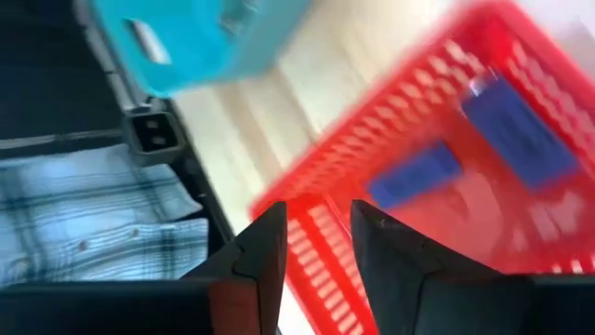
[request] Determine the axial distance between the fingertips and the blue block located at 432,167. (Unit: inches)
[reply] 2.0 inches forward.
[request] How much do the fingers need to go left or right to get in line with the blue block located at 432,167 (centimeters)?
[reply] Close to 6.1 centimeters right.
